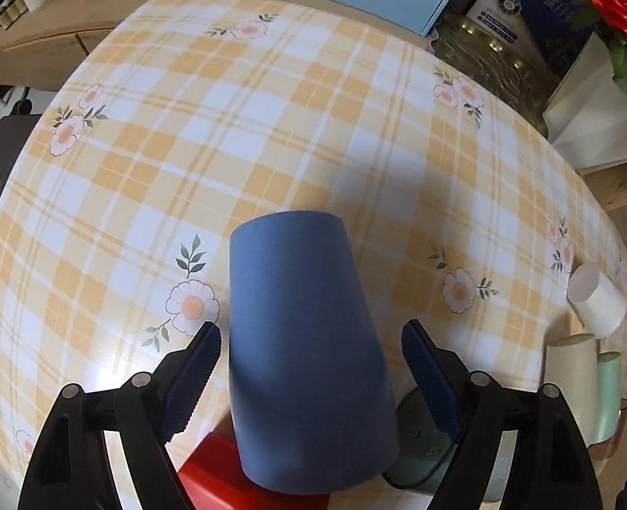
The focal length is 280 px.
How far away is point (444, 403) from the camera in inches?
2.71

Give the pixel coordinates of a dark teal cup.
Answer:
(420,445)

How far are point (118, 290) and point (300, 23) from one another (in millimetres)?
260

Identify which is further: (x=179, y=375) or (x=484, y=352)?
(x=484, y=352)

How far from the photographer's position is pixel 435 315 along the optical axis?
0.163 meters

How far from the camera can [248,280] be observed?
9.5 cm

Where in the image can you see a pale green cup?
[608,395]

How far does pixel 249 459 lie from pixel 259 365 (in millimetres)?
35

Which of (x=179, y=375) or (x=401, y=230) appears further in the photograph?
(x=401, y=230)

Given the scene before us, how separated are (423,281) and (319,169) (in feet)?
0.314

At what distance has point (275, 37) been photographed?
178mm

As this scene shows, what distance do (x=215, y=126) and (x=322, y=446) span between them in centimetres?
17.8

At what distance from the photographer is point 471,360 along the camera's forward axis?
6.42 inches

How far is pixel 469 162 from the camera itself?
0.621ft

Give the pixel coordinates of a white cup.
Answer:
[597,301]

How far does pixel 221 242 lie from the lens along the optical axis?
147mm

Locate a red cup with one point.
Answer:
[245, 490]

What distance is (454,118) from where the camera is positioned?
19.5 centimetres

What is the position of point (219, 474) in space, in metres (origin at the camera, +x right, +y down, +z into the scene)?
(-0.041, 0.097, 0.087)

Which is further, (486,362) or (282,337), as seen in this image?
(486,362)

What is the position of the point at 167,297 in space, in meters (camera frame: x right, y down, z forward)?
(-0.081, 0.024, 0.137)

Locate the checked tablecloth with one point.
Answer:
[267,130]

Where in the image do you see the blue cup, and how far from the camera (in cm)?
(307, 355), 7.7 cm
